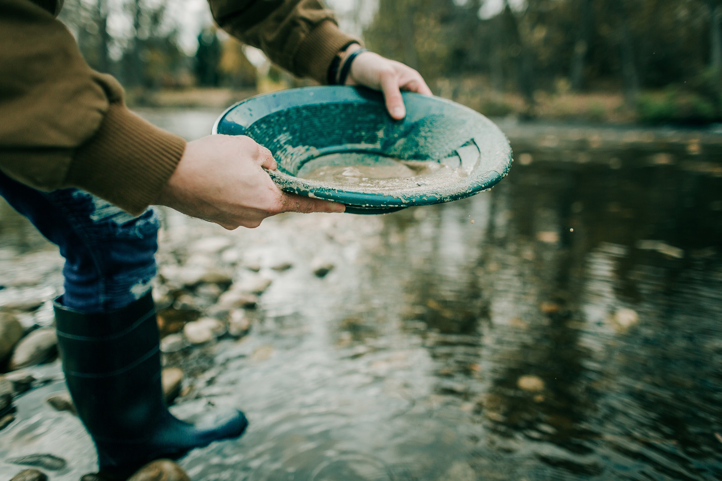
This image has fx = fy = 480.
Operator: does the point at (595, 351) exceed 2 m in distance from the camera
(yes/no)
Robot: No.
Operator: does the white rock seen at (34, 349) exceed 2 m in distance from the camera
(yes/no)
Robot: No.
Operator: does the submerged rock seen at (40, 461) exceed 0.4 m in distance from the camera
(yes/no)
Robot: Yes.
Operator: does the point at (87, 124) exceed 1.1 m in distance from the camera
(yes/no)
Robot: No.
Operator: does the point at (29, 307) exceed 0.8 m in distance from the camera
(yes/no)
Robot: Yes.
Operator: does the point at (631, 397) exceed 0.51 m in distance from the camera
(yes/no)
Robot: Yes.
